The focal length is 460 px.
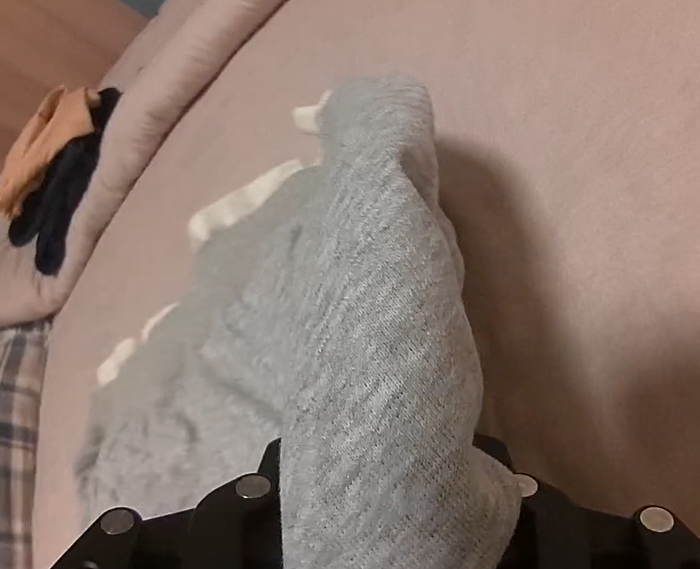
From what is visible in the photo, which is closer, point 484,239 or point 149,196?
point 484,239

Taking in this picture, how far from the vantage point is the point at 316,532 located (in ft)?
0.215

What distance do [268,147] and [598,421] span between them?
30.2cm

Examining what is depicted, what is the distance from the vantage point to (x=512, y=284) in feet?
0.500

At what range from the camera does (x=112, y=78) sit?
1.001m

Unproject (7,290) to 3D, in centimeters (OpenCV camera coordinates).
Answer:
(-72.2, 1.1, 76.5)

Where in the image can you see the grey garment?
(358, 338)

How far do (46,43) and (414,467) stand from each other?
159.6 cm

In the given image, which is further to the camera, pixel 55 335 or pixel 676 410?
pixel 55 335

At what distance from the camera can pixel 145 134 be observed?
0.609 m

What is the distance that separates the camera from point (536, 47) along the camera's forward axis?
0.183 meters

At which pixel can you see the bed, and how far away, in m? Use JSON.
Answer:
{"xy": [685, 145], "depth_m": 0.119}

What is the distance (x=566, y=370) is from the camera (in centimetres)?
12.7

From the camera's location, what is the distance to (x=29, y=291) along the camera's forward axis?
30.14 inches

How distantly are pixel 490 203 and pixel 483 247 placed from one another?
0.019 metres

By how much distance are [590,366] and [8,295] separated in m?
1.015

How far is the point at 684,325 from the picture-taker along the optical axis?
0.105 m

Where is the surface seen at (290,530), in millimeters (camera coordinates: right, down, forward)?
(-10, 40, 67)

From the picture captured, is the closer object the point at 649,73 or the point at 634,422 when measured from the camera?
the point at 634,422
